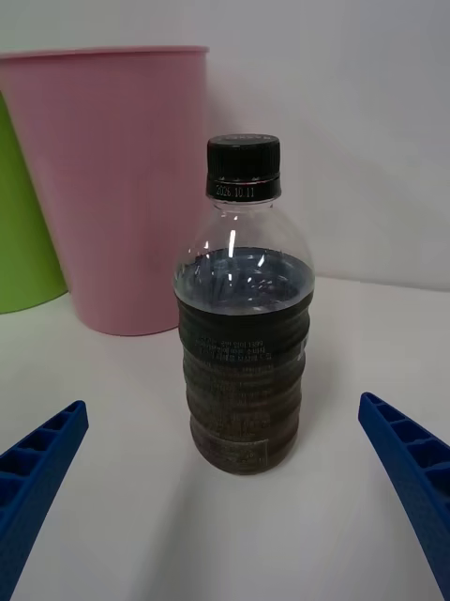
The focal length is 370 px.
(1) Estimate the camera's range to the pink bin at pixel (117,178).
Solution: About 26.5 centimeters
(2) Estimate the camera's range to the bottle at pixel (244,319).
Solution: About 15.8 centimeters
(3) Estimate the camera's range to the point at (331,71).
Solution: About 32.6 centimeters
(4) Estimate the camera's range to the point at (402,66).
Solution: About 30.9 centimeters
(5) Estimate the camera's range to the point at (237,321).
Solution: About 15.9 centimeters
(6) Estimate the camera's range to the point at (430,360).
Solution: About 29.7 centimeters
